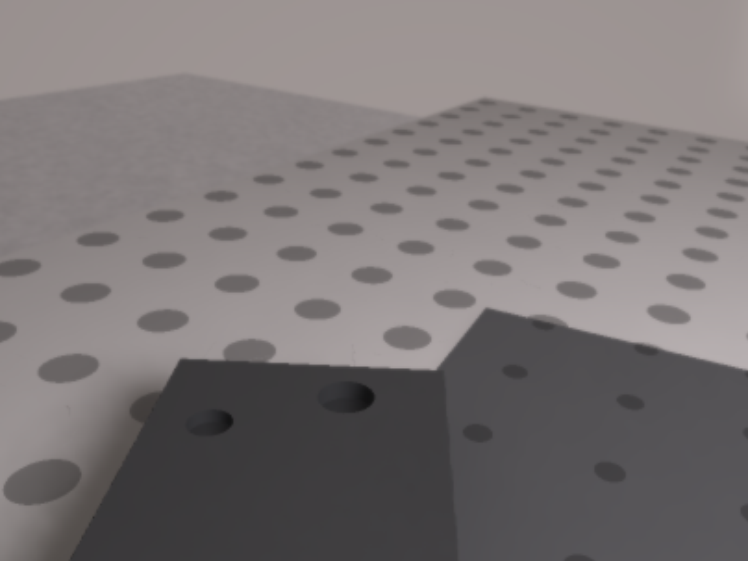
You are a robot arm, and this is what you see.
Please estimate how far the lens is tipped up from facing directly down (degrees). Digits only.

65

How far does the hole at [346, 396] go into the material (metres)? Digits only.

0.006

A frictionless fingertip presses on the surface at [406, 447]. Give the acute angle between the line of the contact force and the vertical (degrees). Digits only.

0

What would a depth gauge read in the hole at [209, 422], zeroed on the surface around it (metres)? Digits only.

0.004

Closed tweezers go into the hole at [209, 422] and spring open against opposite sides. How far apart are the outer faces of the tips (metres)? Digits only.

0.013

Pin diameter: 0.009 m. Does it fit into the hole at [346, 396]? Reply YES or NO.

YES.

